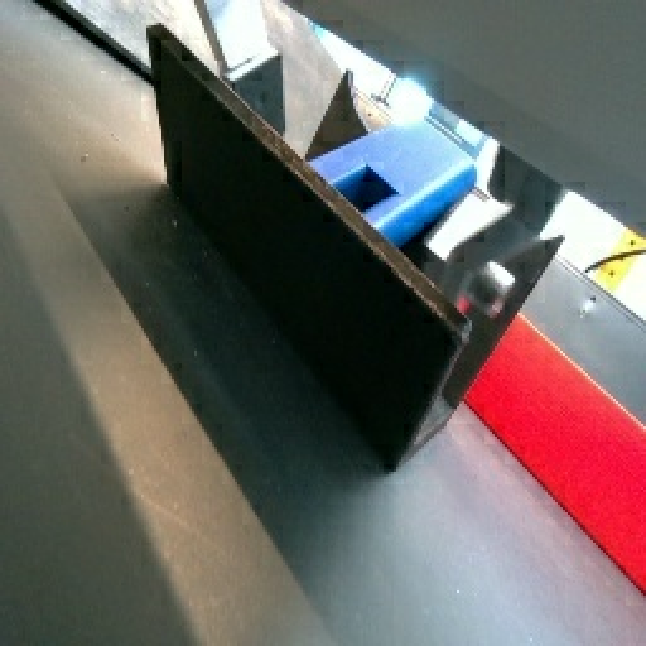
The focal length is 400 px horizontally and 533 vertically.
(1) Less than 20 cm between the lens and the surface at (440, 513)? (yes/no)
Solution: yes
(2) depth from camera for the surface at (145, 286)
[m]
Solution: 0.092 m
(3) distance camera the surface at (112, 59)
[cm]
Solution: 27.6 cm
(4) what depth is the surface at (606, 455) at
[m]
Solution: 0.204 m
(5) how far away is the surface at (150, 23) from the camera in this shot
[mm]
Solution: 304 mm
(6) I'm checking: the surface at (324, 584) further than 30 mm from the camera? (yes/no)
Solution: yes
